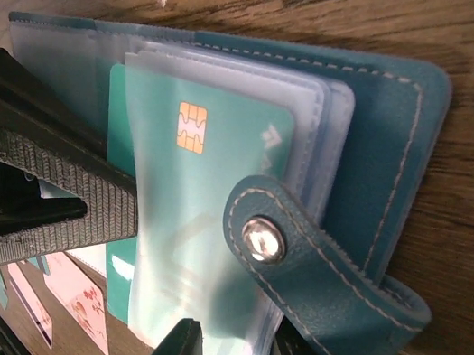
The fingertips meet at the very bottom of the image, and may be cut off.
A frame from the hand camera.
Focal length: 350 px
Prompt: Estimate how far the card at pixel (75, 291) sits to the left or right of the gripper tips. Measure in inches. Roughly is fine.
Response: Probably 4in to the left.

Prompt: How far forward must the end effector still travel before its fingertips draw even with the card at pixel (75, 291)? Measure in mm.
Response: 102mm in the pointing direction.

